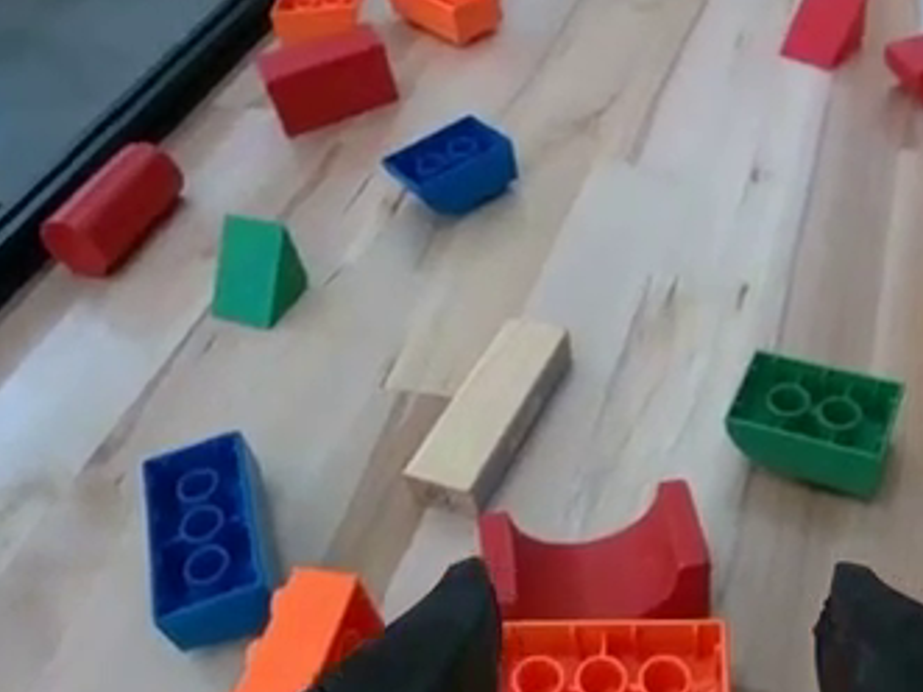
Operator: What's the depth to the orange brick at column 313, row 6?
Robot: Around 48.5cm.
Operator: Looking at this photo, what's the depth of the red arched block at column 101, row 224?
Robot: Around 38.0cm.
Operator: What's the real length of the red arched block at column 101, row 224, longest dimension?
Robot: Around 6.5cm.
